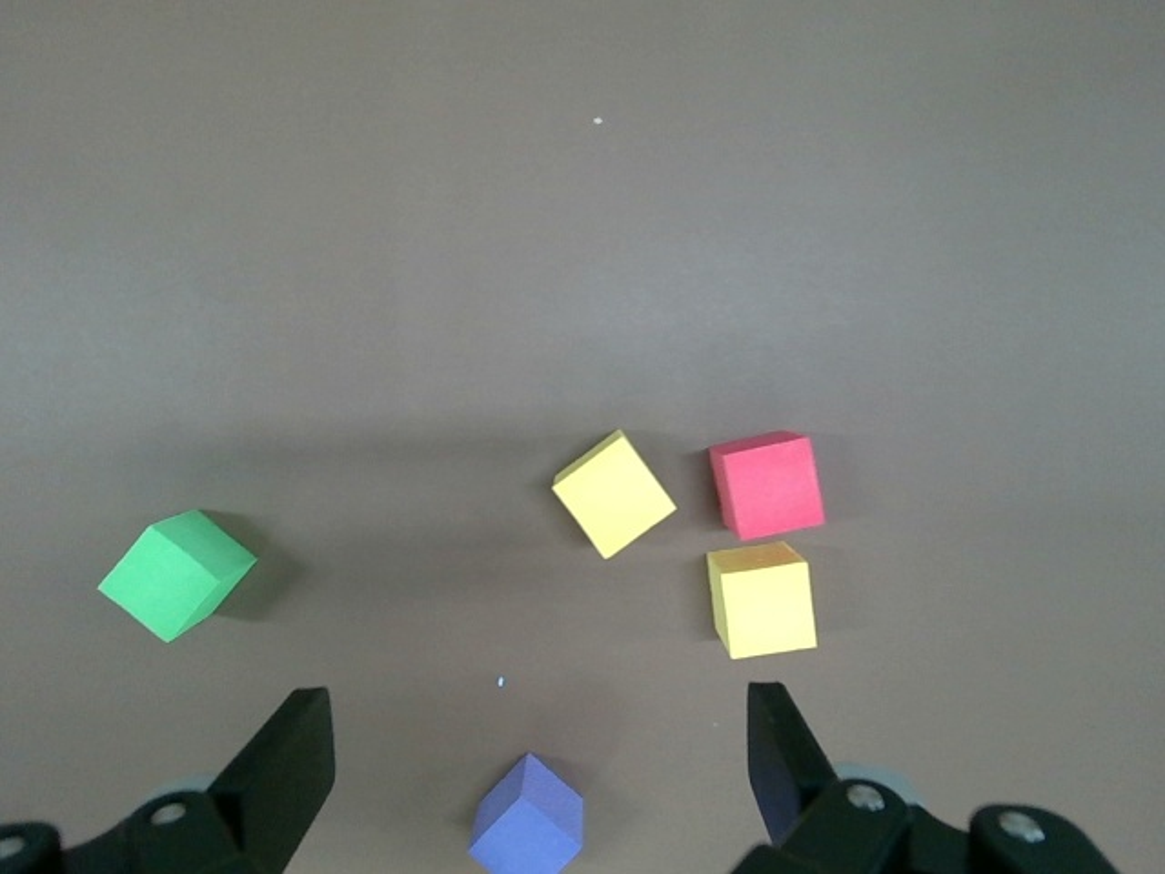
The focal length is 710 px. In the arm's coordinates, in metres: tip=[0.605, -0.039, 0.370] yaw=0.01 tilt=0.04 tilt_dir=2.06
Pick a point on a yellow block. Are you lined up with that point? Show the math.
Yellow block: at (608, 490)
Where the gripper would land: (574, 490)
Offset right in the image ≈ 0.023 m
Offset up in the image ≈ -0.001 m
Image right, in the arm's axes = (cos(yaw), sin(yaw)) = (cos(0.01), sin(0.01)) = (1.000, 0.010)
Image up, in the arm's axes = (-sin(yaw), cos(yaw)) = (-0.010, 1.000)
Move = offset right * image right + offset up * image up = 0.023 * (1.000, 0.010) + (-0.001) * (-0.010, 1.000) = (0.023, -0.001) m
Goal = tip + move = (0.605, -0.039) + (0.023, -0.001) = (0.628, -0.040) m
Distance to move = sqrt(0.023^2 + (-0.001)^2) = 0.023 m
Lined up (within 0.02 m)? 0.023 >= 0.02, so no
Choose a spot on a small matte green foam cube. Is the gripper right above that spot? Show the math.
Small matte green foam cube: at (184, 565)
Where the gripper would land: (574, 490)
Offset right in the image ≈ -0.270 m
Offset up in the image ≈ -0.049 m
Image right, in the arm's axes = (cos(yaw), sin(yaw)) = (cos(0.01), sin(0.01)) = (1.000, 0.010)
Image up, in the arm's axes = (-sin(yaw), cos(yaw)) = (-0.010, 1.000)
Move = offset right * image right + offset up * image up = -0.270 * (1.000, 0.010) + (-0.049) * (-0.010, 1.000) = (-0.270, -0.052) m
Goal = tip + move = (0.605, -0.039) + (-0.270, -0.052) = (0.335, -0.091) m
Distance to move = sqrt((-0.270)^2 + (-0.052)^2) = 0.275 m
Lined up (within 0.02 m)? 0.275 >= 0.02, so no
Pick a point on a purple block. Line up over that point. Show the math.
Purple block: at (528, 827)
Where the gripper would land: (574, 490)
Offset right in the image ≈ -0.037 m
Offset up in the image ≈ -0.245 m
Image right, in the arm's axes = (cos(yaw), sin(yaw)) = (cos(0.01), sin(0.01)) = (1.000, 0.010)
Image up, in the arm's axes = (-sin(yaw), cos(yaw)) = (-0.010, 1.000)
Move = offset right * image right + offset up * image up = -0.037 * (1.000, 0.010) + (-0.245) * (-0.010, 1.000) = (-0.035, -0.245) m
Goal = tip + move = (0.605, -0.039) + (-0.035, -0.245) = (0.570, -0.284) m
Distance to move = sqrt((-0.035)^2 + (-0.245)^2) = 0.247 m
Lined up already (within 0.02 m)? 0.247 >= 0.02, so no
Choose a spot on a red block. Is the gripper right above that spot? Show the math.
Red block: at (767, 474)
Where the gripper would land: (574, 490)
Offset right in the image ≈ 0.129 m
Offset up in the image ≈ 0.009 m
Image right, in the arm's axes = (cos(yaw), sin(yaw)) = (cos(0.01), sin(0.01)) = (1.000, 0.010)
Image up, in the arm's axes = (-sin(yaw), cos(yaw)) = (-0.010, 1.000)
Move = offset right * image right + offset up * image up = 0.129 * (1.000, 0.010) + 0.009 * (-0.010, 1.000) = (0.129, 0.010) m
Goal = tip + move = (0.605, -0.039) + (0.129, 0.010) = (0.734, -0.029) m
Distance to move = sqrt(0.129^2 + 0.010^2) = 0.129 m
Lined up (within 0.02 m)? 0.129 >= 0.02, so no
